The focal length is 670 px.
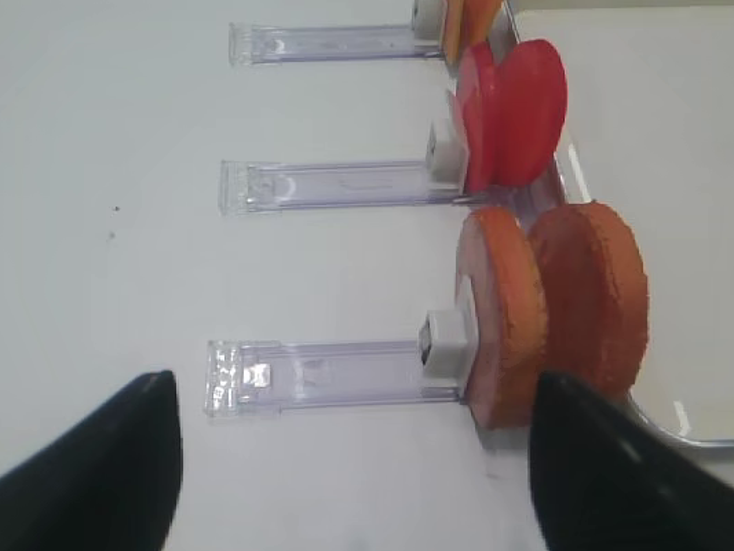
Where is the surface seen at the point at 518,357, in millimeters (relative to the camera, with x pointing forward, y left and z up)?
(261, -58, -31)

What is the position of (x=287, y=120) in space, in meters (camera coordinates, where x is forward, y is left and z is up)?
(0.445, 0.053, 0.104)

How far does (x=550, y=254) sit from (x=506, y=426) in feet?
0.267

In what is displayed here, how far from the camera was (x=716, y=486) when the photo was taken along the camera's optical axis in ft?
0.272

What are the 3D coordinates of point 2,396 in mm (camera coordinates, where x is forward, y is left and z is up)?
(335, 180, -59)

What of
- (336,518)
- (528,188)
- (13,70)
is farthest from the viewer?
(13,70)

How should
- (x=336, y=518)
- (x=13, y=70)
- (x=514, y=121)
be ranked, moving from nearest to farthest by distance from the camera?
(x=336, y=518) → (x=514, y=121) → (x=13, y=70)

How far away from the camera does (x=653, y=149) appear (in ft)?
1.439

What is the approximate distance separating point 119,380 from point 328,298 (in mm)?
115

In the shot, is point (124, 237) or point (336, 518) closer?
point (336, 518)

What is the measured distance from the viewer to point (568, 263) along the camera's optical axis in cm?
29.8

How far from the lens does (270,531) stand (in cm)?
30.5

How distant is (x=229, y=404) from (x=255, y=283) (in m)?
0.071

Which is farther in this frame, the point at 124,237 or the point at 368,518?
the point at 124,237

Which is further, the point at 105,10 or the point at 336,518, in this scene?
the point at 105,10

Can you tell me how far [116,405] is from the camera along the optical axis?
102 mm

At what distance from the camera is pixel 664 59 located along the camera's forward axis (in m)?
0.486

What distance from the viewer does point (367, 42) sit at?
49.1cm

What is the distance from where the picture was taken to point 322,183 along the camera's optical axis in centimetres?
41.6

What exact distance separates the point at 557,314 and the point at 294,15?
32.7cm

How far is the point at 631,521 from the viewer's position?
0.084 meters

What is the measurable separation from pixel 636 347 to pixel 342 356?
5.73 inches

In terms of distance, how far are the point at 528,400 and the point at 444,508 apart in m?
0.073
